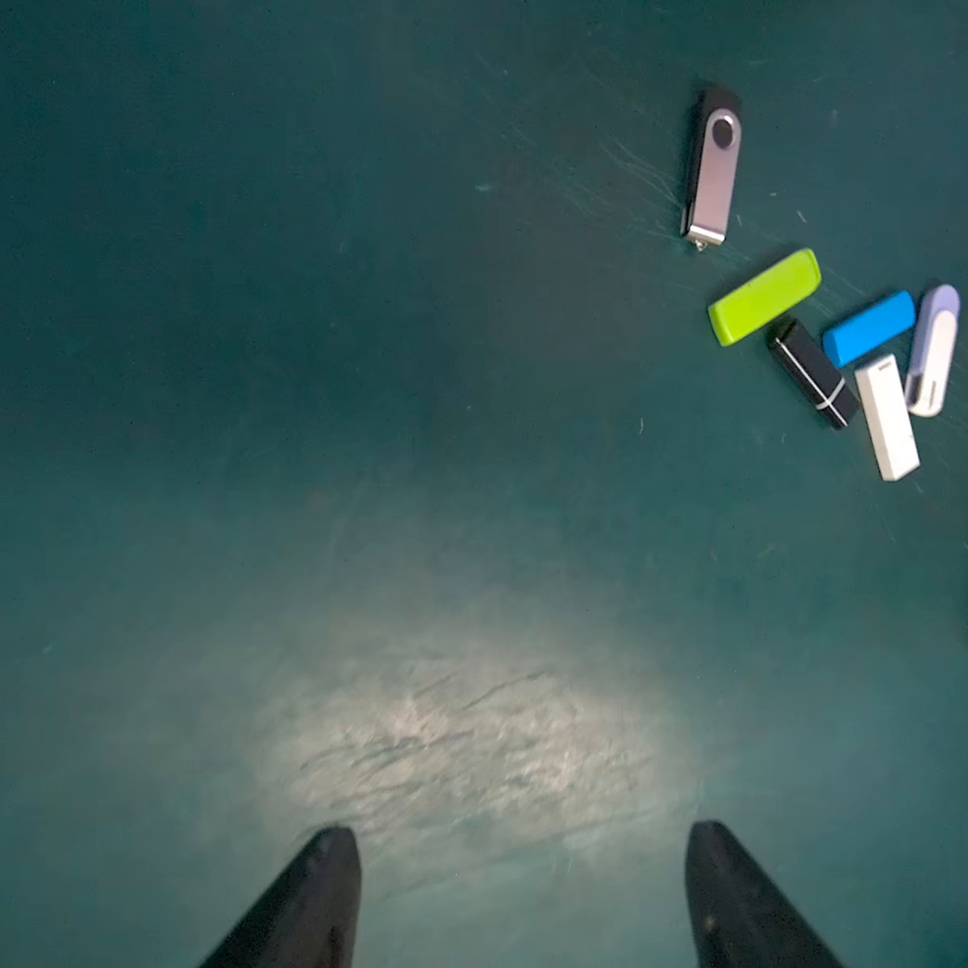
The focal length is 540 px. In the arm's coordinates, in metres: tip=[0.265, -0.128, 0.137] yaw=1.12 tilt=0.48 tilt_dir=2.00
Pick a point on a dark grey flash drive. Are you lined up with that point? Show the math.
Dark grey flash drive: at (716, 139)
Where the gripper would land: (431, 603)
Offset right in the picture ≈ 0.121 m
Offset up in the picture ≈ 0.177 m
Picture right, in the arm's axes = (cos(yaw), sin(yaw)) = (cos(1.12), sin(1.12)) = (0.436, 0.900)
Picture up, in the arm's axes = (-sin(yaw), cos(yaw)) = (-0.900, 0.436)
Move = offset right × picture right + offset up × picture up = 0.121 × (0.436, 0.900) + 0.177 × (-0.900, 0.436) = (-0.107, 0.186) m
Target = tip + move = (0.265, -0.128) + (-0.107, 0.186) = (0.158, 0.058) m
Distance to move = √((-0.107)² + 0.186²) = 0.215 m
Lined up (within 0.02 m)? 0.215 ≥ 0.02, so no
